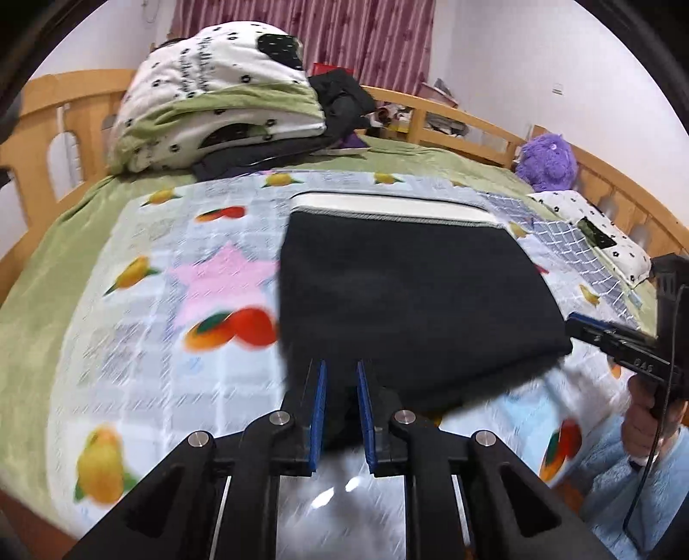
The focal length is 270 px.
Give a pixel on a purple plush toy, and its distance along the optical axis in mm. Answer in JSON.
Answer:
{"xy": [547, 161], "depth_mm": 920}

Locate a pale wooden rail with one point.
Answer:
(469, 125)

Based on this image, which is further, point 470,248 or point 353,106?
point 353,106

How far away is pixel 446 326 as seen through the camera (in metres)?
0.205

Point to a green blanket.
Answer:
[47,241]

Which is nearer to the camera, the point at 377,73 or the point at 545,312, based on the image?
the point at 545,312

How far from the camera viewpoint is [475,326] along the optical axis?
0.685 ft

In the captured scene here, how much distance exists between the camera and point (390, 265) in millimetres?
260

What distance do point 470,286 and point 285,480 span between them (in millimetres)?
239

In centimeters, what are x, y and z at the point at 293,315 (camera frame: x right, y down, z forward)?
(-3.8, 1.3, 20.9)

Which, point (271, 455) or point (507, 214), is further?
point (507, 214)

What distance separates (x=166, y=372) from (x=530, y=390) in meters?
0.334

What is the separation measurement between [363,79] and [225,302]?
2.511 metres

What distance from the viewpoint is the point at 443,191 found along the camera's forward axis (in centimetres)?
58.2

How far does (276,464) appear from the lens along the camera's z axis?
63mm

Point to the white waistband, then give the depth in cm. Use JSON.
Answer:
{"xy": [387, 206], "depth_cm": 31.4}

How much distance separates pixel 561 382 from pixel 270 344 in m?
0.316

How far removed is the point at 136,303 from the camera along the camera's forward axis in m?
0.223

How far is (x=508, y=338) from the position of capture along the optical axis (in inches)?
7.97

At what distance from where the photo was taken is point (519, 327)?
217mm

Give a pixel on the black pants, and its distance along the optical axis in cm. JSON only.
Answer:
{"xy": [409, 297], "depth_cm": 23.0}

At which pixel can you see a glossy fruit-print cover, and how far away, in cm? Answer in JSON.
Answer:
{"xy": [142, 327], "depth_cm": 20.2}

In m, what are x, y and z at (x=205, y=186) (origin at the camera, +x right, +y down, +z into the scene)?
(-0.266, -0.223, 0.444)
